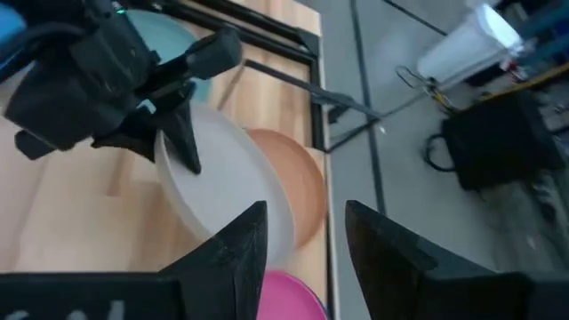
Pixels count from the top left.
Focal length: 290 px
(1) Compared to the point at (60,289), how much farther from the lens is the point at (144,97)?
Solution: 17.8 centimetres
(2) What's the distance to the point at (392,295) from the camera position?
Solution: 7.2 centimetres
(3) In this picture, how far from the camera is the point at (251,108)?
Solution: 51.4 centimetres
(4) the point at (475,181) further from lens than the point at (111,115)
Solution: Yes
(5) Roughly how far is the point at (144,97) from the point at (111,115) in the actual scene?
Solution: 3.8 centimetres
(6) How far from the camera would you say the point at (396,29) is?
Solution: 259.0 centimetres
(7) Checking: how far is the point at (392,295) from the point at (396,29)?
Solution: 296.3 centimetres
